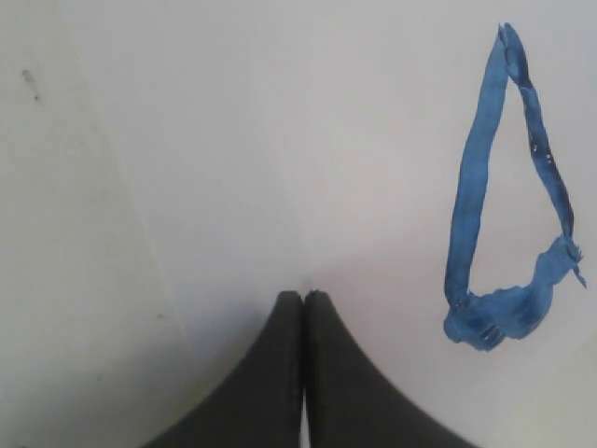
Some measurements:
1. please estimate depth for the blue triangle @ (468,187)
Approx. 0.175 metres
2. Can you tell how far the point at (293,245) is from the camera?
Approx. 0.133 metres
3. Depth estimate for the point at (247,167), please.
Approx. 0.128 metres
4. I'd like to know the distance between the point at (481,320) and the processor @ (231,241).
This image doesn't seem to have a processor in it.
